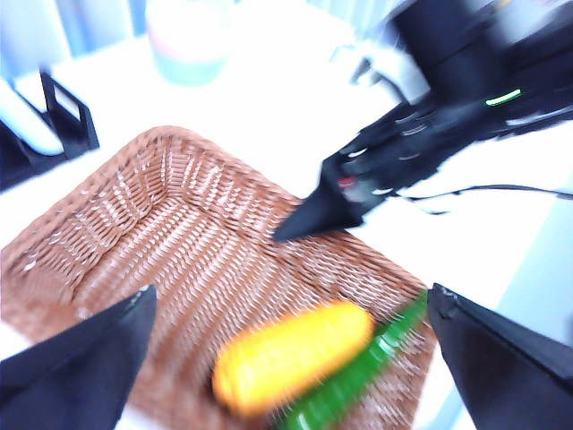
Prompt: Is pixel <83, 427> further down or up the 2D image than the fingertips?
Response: down

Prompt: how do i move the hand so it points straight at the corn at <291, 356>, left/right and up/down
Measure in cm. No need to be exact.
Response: 0 centimeters to the left and 13 centimeters down

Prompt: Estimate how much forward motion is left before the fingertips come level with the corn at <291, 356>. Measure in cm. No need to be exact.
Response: roughly 12 centimeters

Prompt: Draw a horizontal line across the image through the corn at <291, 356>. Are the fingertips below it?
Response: no

